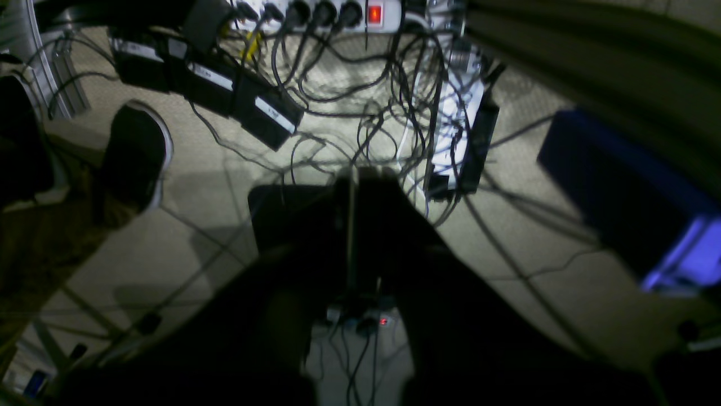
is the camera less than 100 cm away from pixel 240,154 yes
